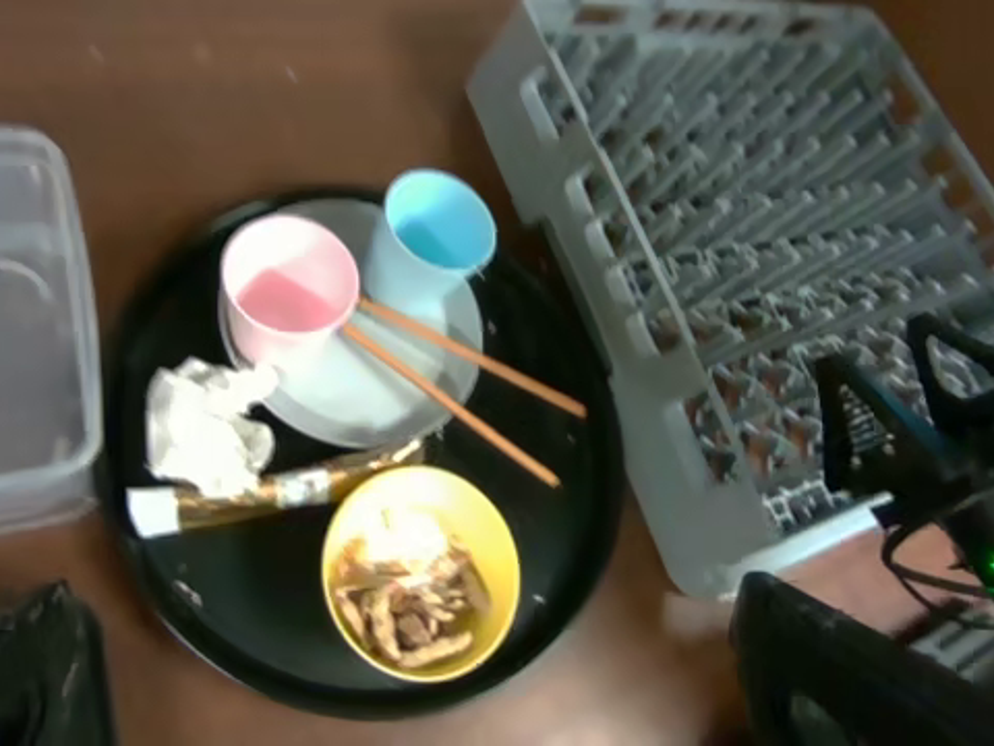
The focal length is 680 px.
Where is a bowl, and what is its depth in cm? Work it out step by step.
Position in the image: (421, 488)
Edges: (420, 467), (420, 680)
Size in pixels = 680 - 467 = 213 px
Physical size ~ 12.1 cm
Distance = focal length * physical size / size in pixels = 680 * 12.1 / 213 = 38.6 cm
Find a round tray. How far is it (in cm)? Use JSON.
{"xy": [228, 577], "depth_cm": 39.3}
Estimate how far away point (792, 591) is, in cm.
8.5
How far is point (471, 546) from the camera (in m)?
0.42
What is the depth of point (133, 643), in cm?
36.6
